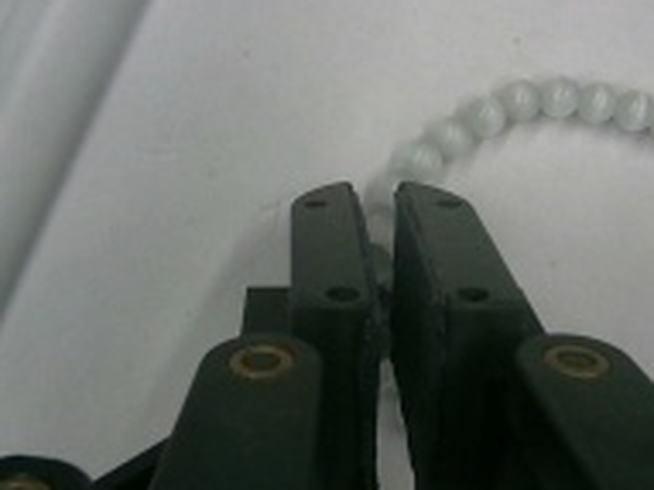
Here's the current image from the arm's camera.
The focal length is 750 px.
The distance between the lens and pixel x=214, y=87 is 115 mm.
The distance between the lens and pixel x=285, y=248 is 114 mm.
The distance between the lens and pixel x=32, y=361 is 111 mm.
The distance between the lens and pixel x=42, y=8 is 116 mm.
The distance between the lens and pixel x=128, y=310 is 112 mm.
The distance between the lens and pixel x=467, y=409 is 81 mm.
